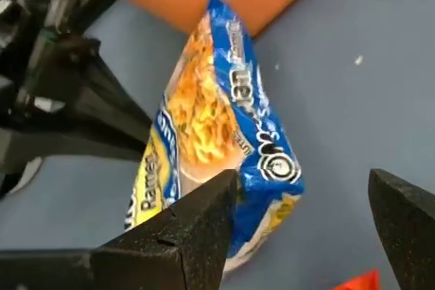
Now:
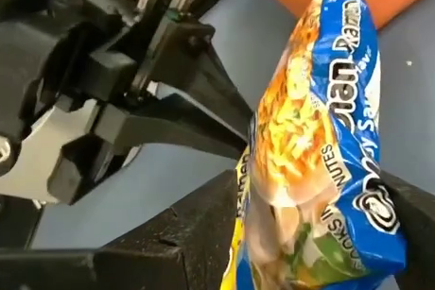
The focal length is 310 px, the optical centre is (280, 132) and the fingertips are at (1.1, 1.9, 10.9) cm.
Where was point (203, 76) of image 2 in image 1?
[91, 90]
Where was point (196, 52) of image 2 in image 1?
[81, 65]
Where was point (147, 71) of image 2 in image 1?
[29, 87]
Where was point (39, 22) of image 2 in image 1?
out of view
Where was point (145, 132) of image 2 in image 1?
[38, 147]
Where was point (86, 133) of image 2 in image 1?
out of view
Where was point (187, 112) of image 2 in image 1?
[82, 123]
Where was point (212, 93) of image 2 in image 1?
[102, 103]
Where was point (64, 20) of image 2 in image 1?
out of view
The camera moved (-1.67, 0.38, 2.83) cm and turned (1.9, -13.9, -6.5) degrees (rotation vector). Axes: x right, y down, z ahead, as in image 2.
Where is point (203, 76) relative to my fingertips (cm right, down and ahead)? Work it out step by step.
Match in image 1: (91, 90)
Lens distortion: small
With the camera's turn undone = (91, 90) rotated by (-1.9, 13.9, 6.5) degrees = (187, 89)
Parallax in x = 187 - 203 = -16 px
Pixels from centre = 187 - 280 = -93 px
Depth = (focal length · move right - pixels from centre · move ahead) / parallax = (310 · (-1.67) - (-93) · 2.83) / (-16) = (-517.7 - (-263.19)) / (-16) = -254.51 / (-16) = 15.9 cm
Right of the camera = (x - centre x) · depth / focal length = (203 - 280) · 15.9 / 310 = -3.9 cm
Down from the camera = (y - centre y) · depth / focal length = (76 - 132) · 15.9 / 310 = -2.9 cm
Offset = (right, down, depth) - fingertips = (-3.9, -2.9, 15.9) - (1.1, 1.9, 10.9) = (-5.0, -4.8, 5.0) cm
Would closing now pinch that exact spot? no
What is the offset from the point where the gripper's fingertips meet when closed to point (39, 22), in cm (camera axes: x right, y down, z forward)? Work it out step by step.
Match in image 1: out of view, so can't triangulate
Depth ≈ 10.6 cm
Right of the camera ≈ -8.4 cm
Down from the camera ≈ -3.8 cm
Offset = (right, down, depth) - fingertips = (-8.4, -3.8, 10.6) - (1.1, 1.9, 10.9) = (-9.5, -5.7, -0.3) cm
Would closing now pinch that exact spot? no
